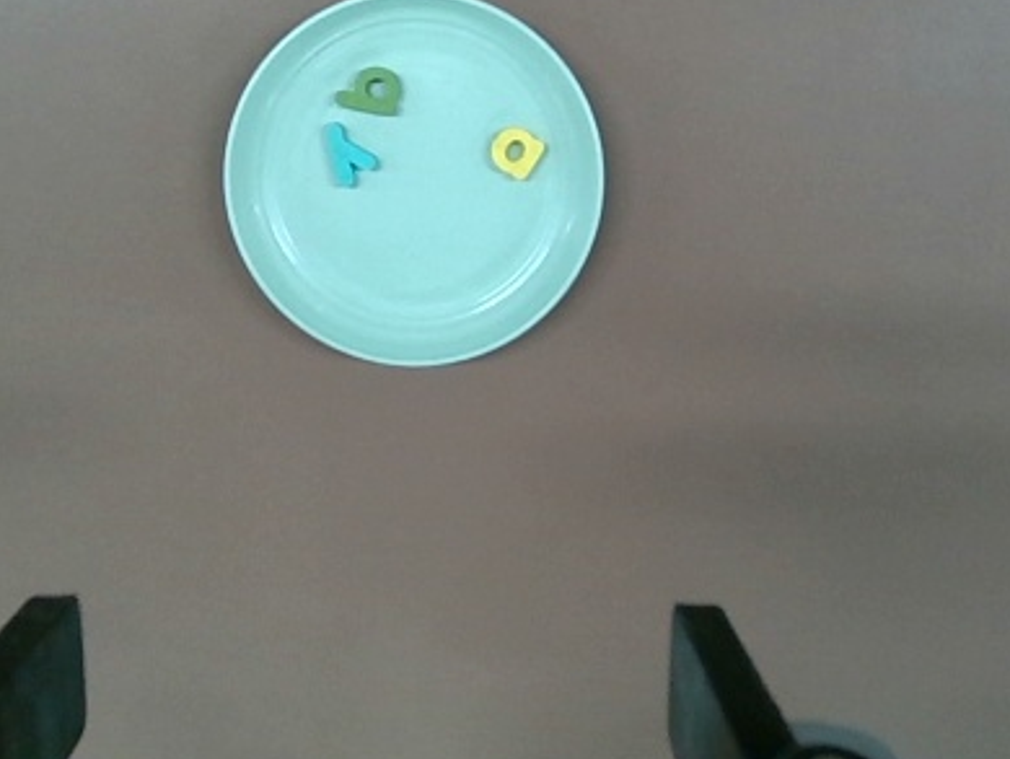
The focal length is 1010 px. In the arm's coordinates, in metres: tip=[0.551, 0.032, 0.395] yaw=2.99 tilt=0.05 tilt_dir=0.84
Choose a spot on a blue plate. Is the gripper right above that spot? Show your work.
Blue plate: pixel (431, 262)
Where the gripper would land: (445, 254)
Offset right in the picture ≈ -0.008 m
Offset up in the picture ≈ -0.004 m
Picture right, in the arm's axes = (cos(yaw), sin(yaw)) = (cos(2.99), sin(2.99)) = (-0.989, 0.151)
Picture up, in the arm's axes = (-sin(yaw), cos(yaw)) = (-0.151, -0.989)
Move = offset right × picture right + offset up × picture up = -0.008 × (-0.989, 0.151) + (-0.004) × (-0.151, -0.989) = (0.009, 0.003) m
New position = tip + move = (0.551, 0.032) + (0.009, 0.003) = (0.560, 0.035) m
Distance to move = √(0.009² + 0.003²) = 0.009 m
Lined up (within 0.02 m)? 0.009 < 0.02, so yes
